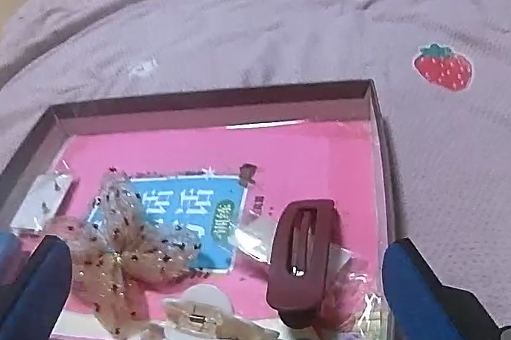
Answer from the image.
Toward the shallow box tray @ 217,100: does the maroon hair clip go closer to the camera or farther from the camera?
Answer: Farther
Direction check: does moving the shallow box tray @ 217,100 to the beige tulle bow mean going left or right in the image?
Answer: Left
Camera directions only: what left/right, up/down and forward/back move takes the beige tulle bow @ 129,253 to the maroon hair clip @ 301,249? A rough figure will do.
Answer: Right 0.11m / up 0.01m / back 0.04m
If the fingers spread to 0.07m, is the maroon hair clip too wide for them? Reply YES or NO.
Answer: NO
